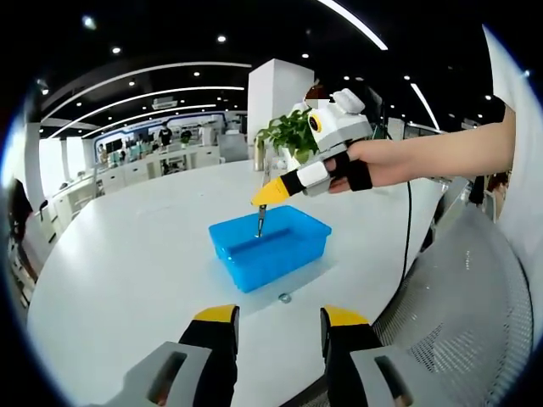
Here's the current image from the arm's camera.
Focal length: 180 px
Q1. Please report the distance between the lens and pixel (226,284). [cm] Number only.
A1. 24

Q2. Is it pixel (231,95) or pixel (224,211) that's closer to the camera?
A2. pixel (224,211)

Q3. the depth at pixel (176,148), in cm? Number only.
A3. 318

